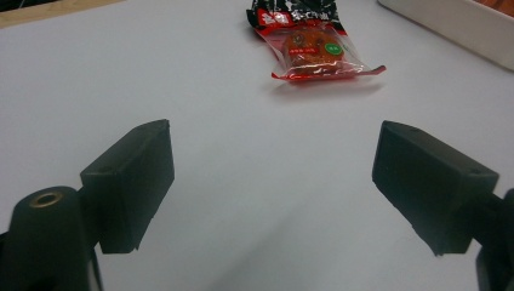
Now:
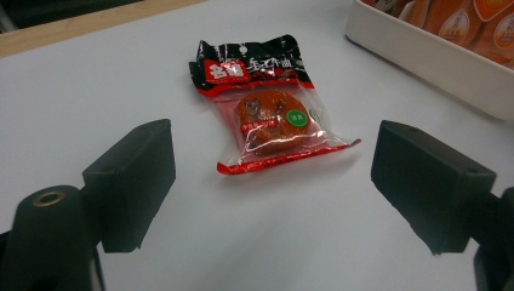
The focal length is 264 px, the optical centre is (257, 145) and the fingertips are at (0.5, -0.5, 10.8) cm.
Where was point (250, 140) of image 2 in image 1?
[296, 60]
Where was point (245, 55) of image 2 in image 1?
[290, 8]
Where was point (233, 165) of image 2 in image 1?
[282, 76]
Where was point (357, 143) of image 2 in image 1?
[382, 70]
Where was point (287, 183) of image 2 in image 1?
[323, 96]
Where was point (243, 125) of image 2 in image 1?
[291, 50]
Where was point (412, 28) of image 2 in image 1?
out of view
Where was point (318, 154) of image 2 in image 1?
[348, 76]
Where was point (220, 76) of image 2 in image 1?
[270, 22]
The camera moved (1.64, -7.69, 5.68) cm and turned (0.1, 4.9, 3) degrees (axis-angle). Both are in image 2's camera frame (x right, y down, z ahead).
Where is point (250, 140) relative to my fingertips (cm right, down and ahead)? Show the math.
In image 1: (296, 60)
Lens distortion: small
Without the rotation = (296, 60) rotated by (-0.1, -4.9, -3) degrees = (269, 60)
Disparity in y = 60 - 140 = -80 px
Pixels from centre = 60 - 145 = -85 px
Depth = (focal length × move down - pixels from centre × move ahead) / disparity = (264 × (-7.69) - (-85) × 5.68) / (-80) = (-2030.16 - (-482.8)) / (-80) = -1547.36 / (-80) = 19.3 cm
Right of the camera = (x - centre x) × depth / focal length = (250 - 257) × 19.3 / 264 = -0.5 cm
Down from the camera = (y - centre y) × depth / focal length = (140 - 145) × 19.3 / 264 = -0.4 cm
Offset = (right, down, depth) - fingertips = (-0.5, -0.4, 19.3) - (0.5, -0.5, 10.8) = (-1.0, 0.1, 8.5) cm
Is that point where the fingertips would close? no
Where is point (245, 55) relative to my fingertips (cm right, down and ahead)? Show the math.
In image 1: (290, 8)
Lens distortion: small
Without the rotation = (290, 8) rotated by (-0.1, -4.9, -3) degrees = (260, 8)
Disparity in y = 8 - 55 = -47 px
Pixels from centre = 8 - 145 = -137 px
Depth = (focal length × move down - pixels from centre × move ahead) / disparity = (264 × (-7.69) - (-137) × 5.68) / (-47) = (-2030.16 - (-778.16)) / (-47) = -1252 / (-47) = 26.6 cm
Right of the camera = (x - centre x) × depth / focal length = (245 - 257) × 26.6 / 264 = -1.2 cm
Down from the camera = (y - centre y) × depth / focal length = (55 - 145) × 26.6 / 264 = -9.1 cm
Offset = (right, down, depth) - fingertips = (-1.2, -9.1, 26.6) - (0.5, -0.5, 10.8) = (-1.7, -8.6, 15.8) cm
Is that point where the fingertips would close? no
